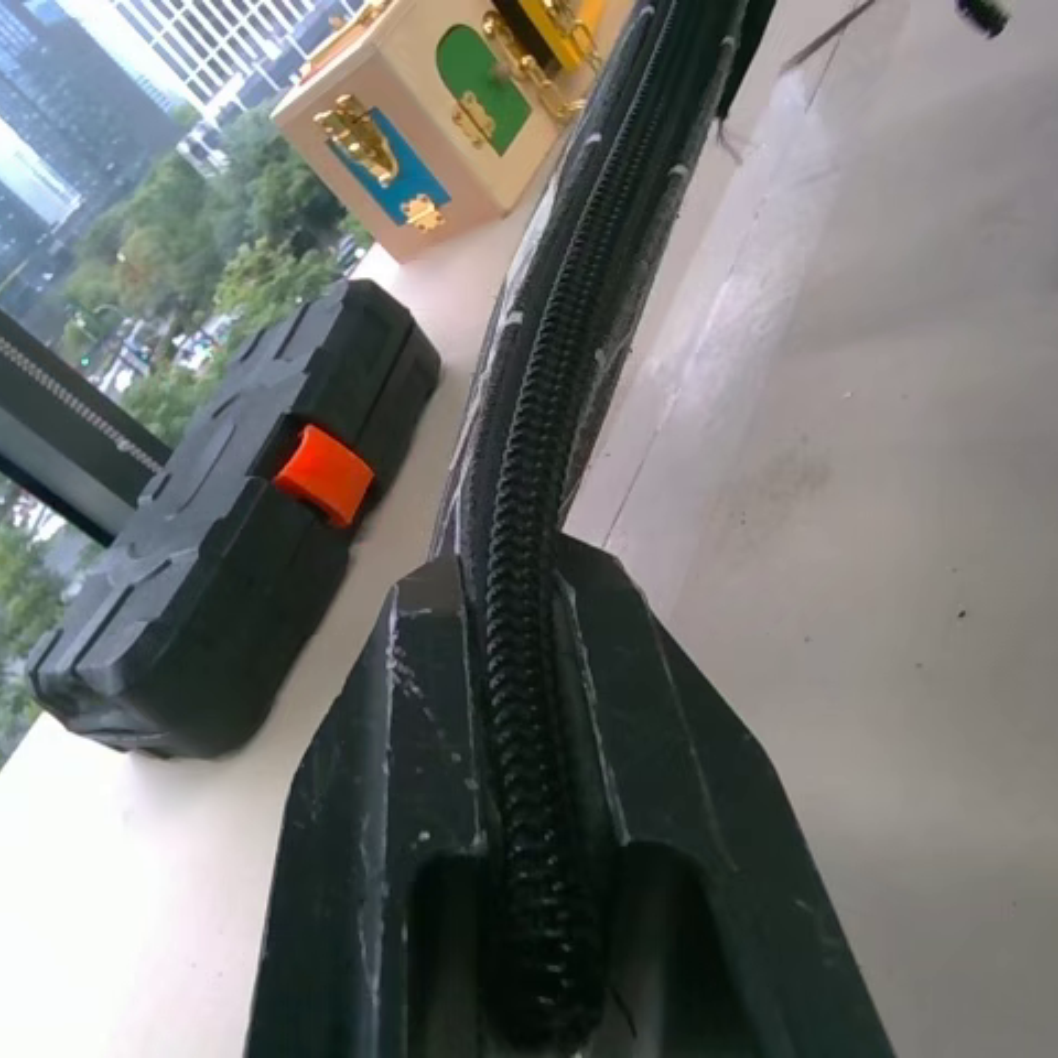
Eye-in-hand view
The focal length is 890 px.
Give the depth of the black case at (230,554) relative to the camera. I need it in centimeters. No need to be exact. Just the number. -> 29
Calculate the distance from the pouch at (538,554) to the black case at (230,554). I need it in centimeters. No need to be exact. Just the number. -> 23
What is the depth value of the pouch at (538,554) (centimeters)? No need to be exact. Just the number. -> 8
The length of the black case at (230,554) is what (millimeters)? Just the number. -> 208
